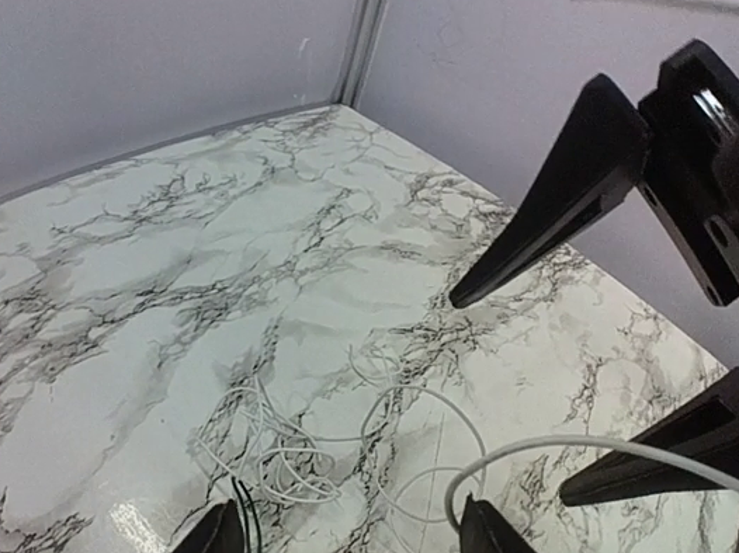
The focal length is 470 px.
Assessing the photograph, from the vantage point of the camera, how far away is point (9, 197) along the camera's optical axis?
1.201 ft

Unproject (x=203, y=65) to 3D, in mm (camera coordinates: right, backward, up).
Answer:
(-194, -497, 250)

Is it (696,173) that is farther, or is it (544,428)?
(544,428)

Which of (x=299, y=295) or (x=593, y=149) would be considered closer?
(x=593, y=149)

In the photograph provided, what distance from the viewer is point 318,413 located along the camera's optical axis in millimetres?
302

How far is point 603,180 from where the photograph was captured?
0.362ft

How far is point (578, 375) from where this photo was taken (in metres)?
0.390

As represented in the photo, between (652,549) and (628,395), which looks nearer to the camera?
(652,549)

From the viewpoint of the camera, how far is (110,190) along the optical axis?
1.348 ft

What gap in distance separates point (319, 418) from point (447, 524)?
107 mm

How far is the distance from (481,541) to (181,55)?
0.542 metres

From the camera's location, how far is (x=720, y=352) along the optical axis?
1.703 feet

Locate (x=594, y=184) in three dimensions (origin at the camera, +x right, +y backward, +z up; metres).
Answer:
(0.058, -0.110, 0.023)

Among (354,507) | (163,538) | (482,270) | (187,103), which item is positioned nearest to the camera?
(482,270)

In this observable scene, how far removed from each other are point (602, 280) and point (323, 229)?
330mm

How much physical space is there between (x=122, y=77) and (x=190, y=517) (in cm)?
42.8

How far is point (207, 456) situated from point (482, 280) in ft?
0.680

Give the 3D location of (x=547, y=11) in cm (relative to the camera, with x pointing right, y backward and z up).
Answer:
(22.5, -50.2, 32.9)

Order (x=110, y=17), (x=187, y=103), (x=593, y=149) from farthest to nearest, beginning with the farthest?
1. (x=187, y=103)
2. (x=110, y=17)
3. (x=593, y=149)

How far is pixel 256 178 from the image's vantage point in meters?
0.481

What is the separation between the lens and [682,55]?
0.092 metres

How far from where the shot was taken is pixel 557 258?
0.522 meters

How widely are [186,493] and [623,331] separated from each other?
43.8 centimetres
